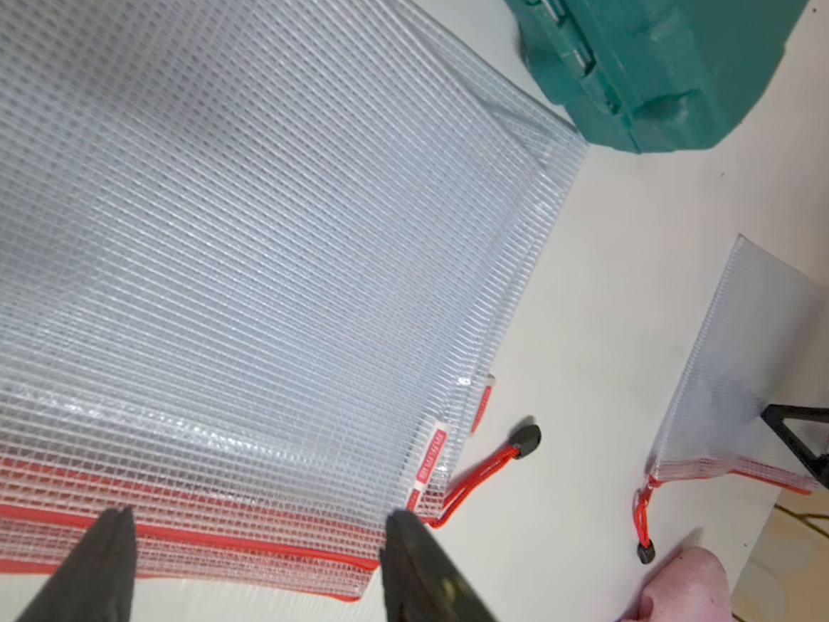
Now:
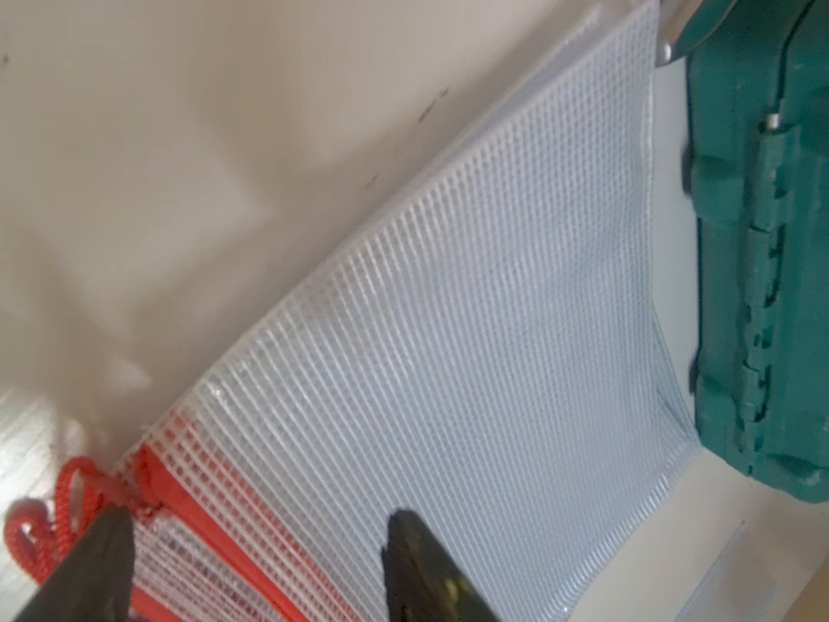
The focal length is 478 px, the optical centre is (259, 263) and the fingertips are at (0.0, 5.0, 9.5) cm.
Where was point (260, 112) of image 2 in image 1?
out of view
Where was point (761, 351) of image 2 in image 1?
out of view
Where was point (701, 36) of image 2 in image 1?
out of view
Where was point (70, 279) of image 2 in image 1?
out of view
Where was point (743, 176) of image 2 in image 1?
out of view
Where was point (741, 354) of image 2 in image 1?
out of view
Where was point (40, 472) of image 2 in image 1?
out of view
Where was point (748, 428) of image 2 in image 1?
[588, 88]
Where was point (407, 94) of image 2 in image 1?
out of view
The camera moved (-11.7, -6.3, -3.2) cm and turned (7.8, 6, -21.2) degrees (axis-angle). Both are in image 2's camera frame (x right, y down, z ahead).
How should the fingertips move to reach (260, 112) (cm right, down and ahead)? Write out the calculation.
In image 1: out of view, so can't triangulate
Depth ≈ 10.2 cm
Right of the camera ≈ 0.0 cm
Down from the camera ≈ -3.0 cm
Offset = (right, down, depth) − fingertips = (0.0, -3.0, 10.2) − (0.0, 5.0, 9.5) = (0.0, -8.0, 0.7) cm
If I closed now, would that point be between the fingertips? no
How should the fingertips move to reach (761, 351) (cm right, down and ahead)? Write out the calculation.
In image 1: out of view, so can't triangulate
Depth ≈ 19.3 cm
Right of the camera ≈ 20.4 cm
Down from the camera ≈ 3.3 cm
Offset = (right, down, depth) − fingertips = (20.4, 3.3, 19.3) − (0.0, 5.0, 9.5) = (20.4, -1.7, 9.8) cm
If I closed now, would that point be between the fingertips? no
